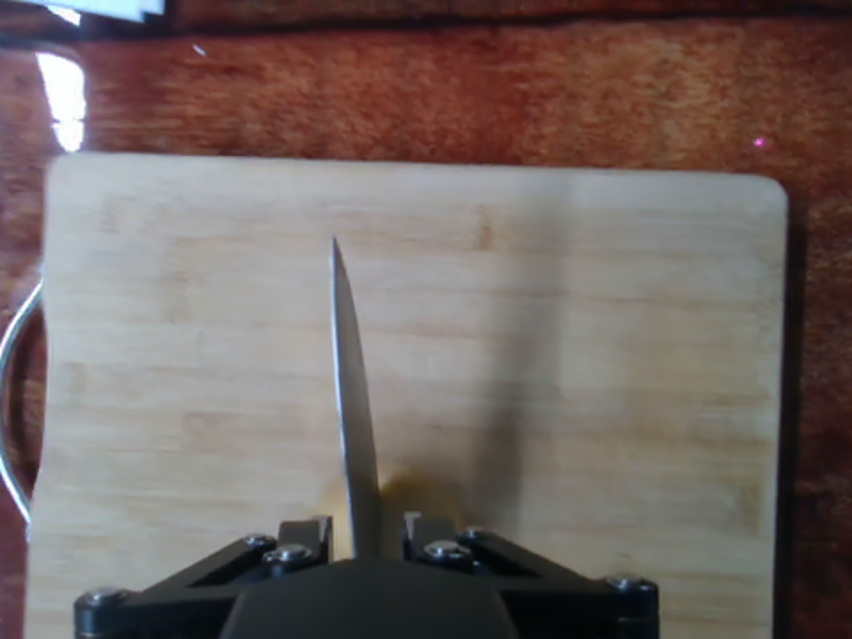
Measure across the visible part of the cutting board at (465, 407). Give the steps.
Real size ≈ 32.9 cm
Edges: (48, 394), (779, 418)
Size in pixels = √((779 - 48)² + (418 - 394)²) = 731 px
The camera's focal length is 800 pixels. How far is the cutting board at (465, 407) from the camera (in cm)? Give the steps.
Depth = focal length × real size / size in pixels = 800 × 32.9 / 731 = 36.0 cm
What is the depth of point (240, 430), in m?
0.37
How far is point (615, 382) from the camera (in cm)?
35.6
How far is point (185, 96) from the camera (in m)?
0.39
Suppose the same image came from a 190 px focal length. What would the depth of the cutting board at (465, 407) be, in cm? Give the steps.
Depth = focal length × real size / size in pixels = 190 × 32.9 / 731 = 8.6 cm
